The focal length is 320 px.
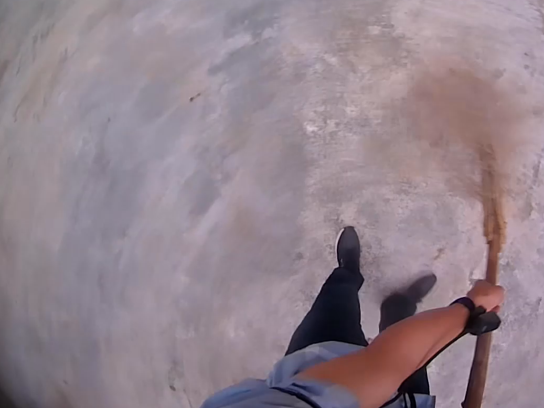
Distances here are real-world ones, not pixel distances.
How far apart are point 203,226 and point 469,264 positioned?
4.065 feet

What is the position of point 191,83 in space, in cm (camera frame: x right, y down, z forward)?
(-42.0, -57.2, 148.8)

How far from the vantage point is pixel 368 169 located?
1.324 meters

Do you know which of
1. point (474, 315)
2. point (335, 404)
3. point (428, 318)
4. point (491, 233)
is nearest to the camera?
point (335, 404)

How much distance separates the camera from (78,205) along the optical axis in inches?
67.14

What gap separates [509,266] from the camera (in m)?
1.232

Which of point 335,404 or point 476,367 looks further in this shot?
point 476,367

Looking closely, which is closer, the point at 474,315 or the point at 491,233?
the point at 474,315

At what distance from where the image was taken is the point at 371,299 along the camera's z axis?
1370 mm

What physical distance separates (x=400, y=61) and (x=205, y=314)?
1518 mm

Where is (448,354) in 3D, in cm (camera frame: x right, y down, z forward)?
(82.0, 80.0, 132.0)

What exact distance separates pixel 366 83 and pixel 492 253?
3.185 feet

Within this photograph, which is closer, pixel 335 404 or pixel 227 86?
pixel 335 404

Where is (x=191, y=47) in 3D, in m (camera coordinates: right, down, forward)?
(-0.450, -0.769, 1.489)

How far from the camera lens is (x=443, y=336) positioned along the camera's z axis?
0.377 metres

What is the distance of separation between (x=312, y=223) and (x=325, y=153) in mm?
311

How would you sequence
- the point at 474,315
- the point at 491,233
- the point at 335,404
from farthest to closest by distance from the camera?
the point at 491,233 → the point at 474,315 → the point at 335,404

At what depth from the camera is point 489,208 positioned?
718mm

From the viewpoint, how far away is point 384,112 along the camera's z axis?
129.5 centimetres

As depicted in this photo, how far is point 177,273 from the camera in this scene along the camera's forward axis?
154.4cm

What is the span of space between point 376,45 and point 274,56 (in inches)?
19.06

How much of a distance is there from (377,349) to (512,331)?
59.87 inches

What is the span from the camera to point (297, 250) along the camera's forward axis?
1418 mm
